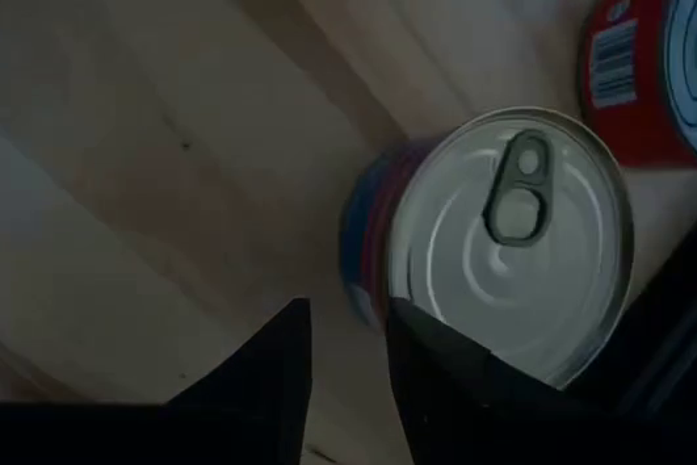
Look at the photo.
<question>What's the left-right separation from the fingertips to the silver-topped pull-tab tin near (515, 237) (cm)? Use a full sentence.</question>
<answer>Measured left/right from the fingertips, the silver-topped pull-tab tin near (515, 237) sits 4.6 cm to the right.</answer>
<question>State whether the barcode near (613, 66) appears left or right of the gripper. Use a full sentence.</question>
<answer>The lateral correction needed for the barcode near (613, 66) is to the right.</answer>
<question>How far forward is the barcode near (613, 66), measured from the fingertips along where the gripper points (cm)? Use a full sentence.</question>
<answer>For the fingertips to be even with the barcode near (613, 66), the arm must advance 6.7 cm.</answer>
<question>What's the vertical misalignment between the gripper heading and the silver-topped pull-tab tin near (515, 237), seen in the wrist cam (cm)? Use a full sentence.</question>
<answer>The up/down move of the end effector in its own frame that lines it up with the silver-topped pull-tab tin near (515, 237) is 1.6 cm up.</answer>
